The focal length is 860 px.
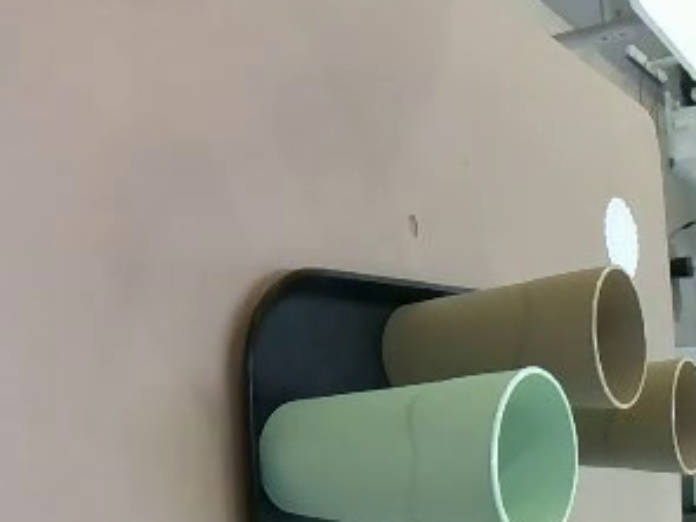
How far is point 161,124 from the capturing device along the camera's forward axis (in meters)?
0.445

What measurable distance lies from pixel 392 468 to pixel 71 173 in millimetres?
209

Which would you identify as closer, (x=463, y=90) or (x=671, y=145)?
(x=463, y=90)

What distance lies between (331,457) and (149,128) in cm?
19.4

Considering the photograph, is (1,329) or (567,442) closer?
(1,329)

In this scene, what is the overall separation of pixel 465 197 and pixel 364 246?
14.4 centimetres

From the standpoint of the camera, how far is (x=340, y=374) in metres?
0.529

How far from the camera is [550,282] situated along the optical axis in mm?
497

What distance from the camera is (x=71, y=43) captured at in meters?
0.405

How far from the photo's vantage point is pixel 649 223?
1019 mm

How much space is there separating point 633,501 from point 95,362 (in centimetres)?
69.1

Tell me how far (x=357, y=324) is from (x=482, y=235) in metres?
0.182

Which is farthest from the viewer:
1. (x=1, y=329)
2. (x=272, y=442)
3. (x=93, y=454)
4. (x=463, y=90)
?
(x=463, y=90)

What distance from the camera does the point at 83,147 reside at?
407 millimetres

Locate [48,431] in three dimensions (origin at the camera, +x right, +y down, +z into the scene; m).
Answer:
(-0.138, 0.073, 0.370)

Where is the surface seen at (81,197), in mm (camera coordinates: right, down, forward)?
(-129, -33, 402)

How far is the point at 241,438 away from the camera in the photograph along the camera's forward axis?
18.11 inches

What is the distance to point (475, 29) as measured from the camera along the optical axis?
2.363 ft

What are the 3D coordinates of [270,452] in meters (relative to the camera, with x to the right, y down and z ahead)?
(-0.044, 0.103, 0.458)

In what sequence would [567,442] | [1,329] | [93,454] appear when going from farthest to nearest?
[567,442], [93,454], [1,329]

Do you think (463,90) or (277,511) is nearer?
(277,511)

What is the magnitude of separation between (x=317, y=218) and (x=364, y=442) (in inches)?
6.74

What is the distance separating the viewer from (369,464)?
0.405 metres
